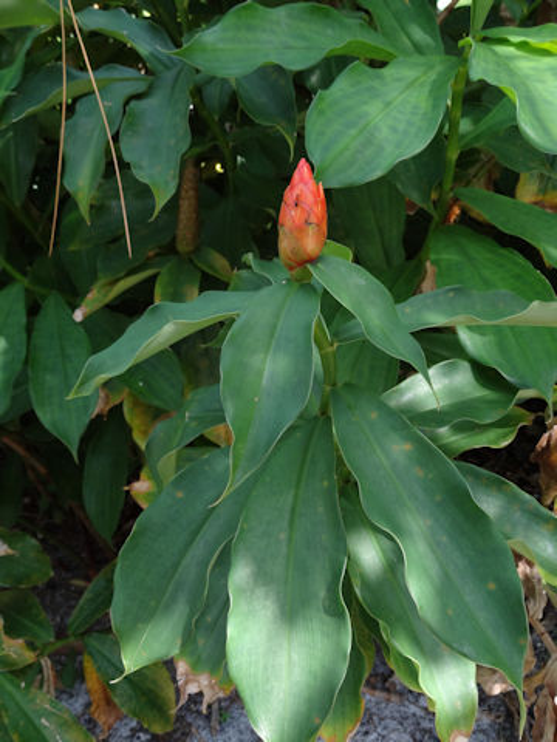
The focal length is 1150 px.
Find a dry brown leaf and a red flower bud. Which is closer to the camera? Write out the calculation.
Dry brown leaf: pixel (99, 699), depth ≈ 128.3 cm
Red flower bud: pixel (302, 220), depth ≈ 83.2 cm
Depths: 83.2 < 128.3
Closer: red flower bud
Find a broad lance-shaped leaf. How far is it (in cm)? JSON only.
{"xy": [433, 532], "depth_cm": 88.2}
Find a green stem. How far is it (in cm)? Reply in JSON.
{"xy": [451, 147], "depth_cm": 106.3}
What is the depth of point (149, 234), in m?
1.220
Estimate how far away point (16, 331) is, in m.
1.143
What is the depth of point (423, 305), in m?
0.932
